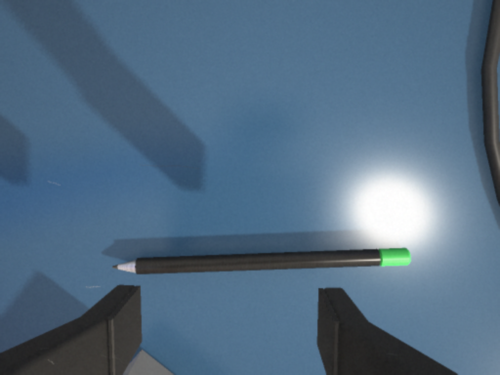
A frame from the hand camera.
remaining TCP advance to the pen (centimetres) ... 3.2
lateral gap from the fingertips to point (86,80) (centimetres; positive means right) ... -6.9
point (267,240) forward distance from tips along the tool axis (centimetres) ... 3.9
